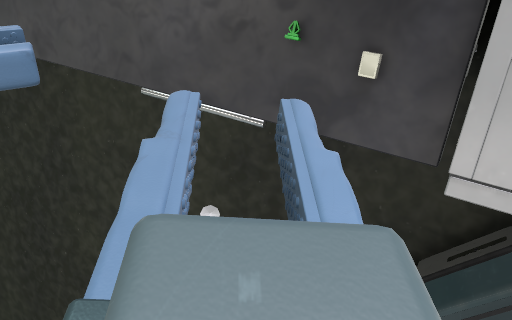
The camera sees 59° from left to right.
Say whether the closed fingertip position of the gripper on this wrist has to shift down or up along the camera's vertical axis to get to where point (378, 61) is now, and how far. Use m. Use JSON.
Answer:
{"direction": "up", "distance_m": 0.071}

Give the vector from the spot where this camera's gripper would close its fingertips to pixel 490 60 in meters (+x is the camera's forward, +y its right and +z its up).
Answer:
(0.166, 0.181, 0.057)

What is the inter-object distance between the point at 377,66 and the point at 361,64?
0.01 metres

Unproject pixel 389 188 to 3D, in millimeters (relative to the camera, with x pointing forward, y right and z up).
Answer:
(1214, 361, -77)

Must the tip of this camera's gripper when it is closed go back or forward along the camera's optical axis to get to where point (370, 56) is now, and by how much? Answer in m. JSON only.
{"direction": "forward", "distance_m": 0.235}

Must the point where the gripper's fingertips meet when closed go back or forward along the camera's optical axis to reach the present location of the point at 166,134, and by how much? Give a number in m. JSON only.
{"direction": "back", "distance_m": 0.037}

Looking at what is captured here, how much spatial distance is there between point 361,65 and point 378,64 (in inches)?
0.59

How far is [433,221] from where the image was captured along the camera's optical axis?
1181 millimetres

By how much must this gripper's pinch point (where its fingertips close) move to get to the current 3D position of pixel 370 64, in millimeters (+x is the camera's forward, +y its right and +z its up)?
(237, 110, 70)

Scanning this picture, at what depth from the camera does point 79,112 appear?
5.545 ft

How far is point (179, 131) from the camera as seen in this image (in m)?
0.13

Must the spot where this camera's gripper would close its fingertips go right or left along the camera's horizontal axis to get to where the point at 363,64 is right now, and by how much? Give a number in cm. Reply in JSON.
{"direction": "right", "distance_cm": 10.4}

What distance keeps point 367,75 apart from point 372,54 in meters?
0.02

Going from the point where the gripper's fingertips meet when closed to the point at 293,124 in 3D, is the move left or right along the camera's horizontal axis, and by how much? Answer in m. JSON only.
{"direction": "right", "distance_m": 0.019}

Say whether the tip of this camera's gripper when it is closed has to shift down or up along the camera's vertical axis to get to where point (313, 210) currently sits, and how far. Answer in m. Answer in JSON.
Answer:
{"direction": "down", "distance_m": 0.029}

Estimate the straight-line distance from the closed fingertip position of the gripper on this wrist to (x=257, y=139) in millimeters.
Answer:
1198

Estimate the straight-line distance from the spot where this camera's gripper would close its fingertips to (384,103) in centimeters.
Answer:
28.1

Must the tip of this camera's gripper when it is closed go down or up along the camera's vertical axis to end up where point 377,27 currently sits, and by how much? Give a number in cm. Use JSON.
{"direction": "up", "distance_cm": 10.2}

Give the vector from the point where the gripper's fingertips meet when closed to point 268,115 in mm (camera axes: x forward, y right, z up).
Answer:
(307, 20, 31)

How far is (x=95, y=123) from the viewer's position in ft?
5.46
